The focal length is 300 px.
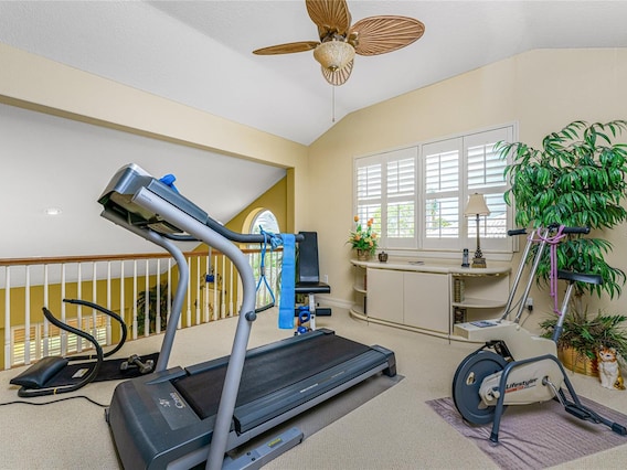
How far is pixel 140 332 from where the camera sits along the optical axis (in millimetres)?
5321

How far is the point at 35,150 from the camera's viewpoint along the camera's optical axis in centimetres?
298

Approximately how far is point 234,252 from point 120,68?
8.36 ft

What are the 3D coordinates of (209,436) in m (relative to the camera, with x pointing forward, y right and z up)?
(1.37, -0.48, -0.93)

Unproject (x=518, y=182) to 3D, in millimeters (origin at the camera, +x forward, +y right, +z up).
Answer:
(2624, 1784, 458)

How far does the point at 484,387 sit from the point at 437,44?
9.63 ft

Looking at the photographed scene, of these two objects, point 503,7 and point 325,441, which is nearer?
point 325,441

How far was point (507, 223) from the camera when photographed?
315 cm

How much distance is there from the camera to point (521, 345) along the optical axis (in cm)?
192

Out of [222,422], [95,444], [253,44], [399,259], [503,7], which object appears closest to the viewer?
[222,422]

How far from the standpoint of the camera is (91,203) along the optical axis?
3.85 meters

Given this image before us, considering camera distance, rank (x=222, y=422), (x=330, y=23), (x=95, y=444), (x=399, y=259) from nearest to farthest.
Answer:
(x=222, y=422), (x=95, y=444), (x=330, y=23), (x=399, y=259)

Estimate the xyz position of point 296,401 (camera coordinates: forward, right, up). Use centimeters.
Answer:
(173, -10, -96)

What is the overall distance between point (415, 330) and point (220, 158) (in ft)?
11.1

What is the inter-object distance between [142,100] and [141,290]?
440 cm

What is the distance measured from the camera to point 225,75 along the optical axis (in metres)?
3.15

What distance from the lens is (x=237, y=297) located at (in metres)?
4.87

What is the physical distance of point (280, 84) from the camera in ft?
11.6

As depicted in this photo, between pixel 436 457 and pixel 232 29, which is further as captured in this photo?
pixel 232 29

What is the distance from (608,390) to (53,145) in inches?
207

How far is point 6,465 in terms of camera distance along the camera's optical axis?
1.44 meters

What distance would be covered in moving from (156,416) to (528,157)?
3275mm
